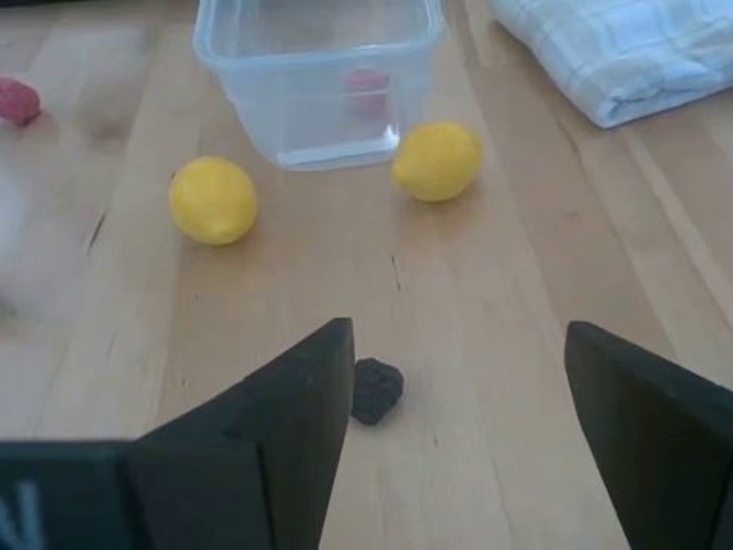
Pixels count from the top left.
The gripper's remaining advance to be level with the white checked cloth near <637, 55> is 0.241m.
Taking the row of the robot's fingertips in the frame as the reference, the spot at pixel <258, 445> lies below it.
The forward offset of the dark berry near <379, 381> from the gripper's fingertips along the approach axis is 0.085m.
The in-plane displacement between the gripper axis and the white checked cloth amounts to 0.128m to the right and 0.075m up.
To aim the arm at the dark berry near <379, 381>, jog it 0.025m to the left and 0.060m down.
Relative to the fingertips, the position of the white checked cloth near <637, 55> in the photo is higher.
